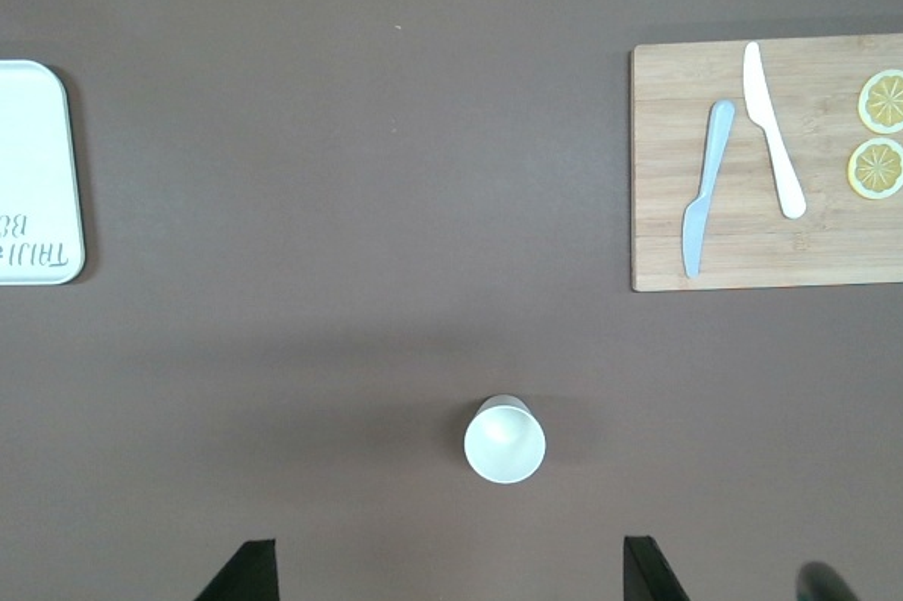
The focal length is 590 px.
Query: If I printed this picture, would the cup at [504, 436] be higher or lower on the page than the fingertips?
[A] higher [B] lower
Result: [A] higher
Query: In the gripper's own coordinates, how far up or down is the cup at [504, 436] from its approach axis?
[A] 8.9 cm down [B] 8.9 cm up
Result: [A] 8.9 cm down
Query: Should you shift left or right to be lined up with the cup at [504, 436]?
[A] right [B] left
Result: [A] right
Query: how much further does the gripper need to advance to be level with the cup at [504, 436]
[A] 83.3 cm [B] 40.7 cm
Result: [B] 40.7 cm
